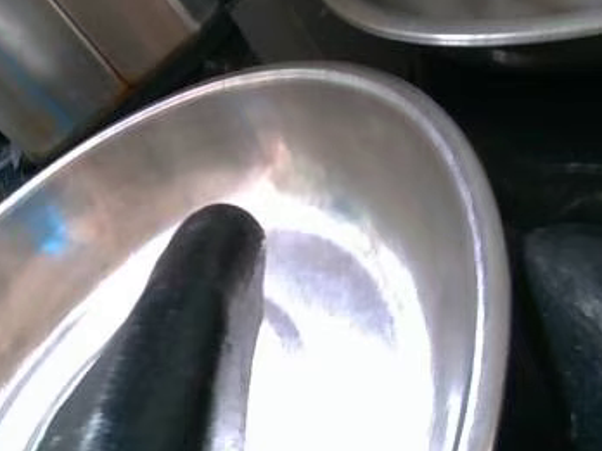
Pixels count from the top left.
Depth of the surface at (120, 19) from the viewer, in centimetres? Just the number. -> 27.3
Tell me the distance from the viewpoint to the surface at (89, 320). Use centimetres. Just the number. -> 20.0
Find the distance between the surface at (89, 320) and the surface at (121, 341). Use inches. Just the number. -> 5.5
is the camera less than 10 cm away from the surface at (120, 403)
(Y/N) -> Y
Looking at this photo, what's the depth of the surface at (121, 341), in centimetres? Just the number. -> 6.9
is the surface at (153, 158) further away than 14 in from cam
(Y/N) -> N
